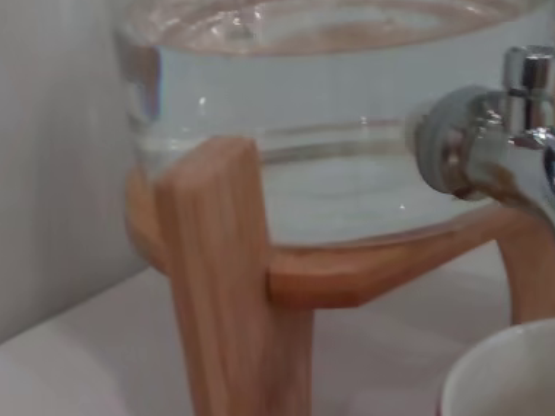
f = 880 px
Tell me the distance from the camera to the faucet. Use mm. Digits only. 233
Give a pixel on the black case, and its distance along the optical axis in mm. Not in this picture.
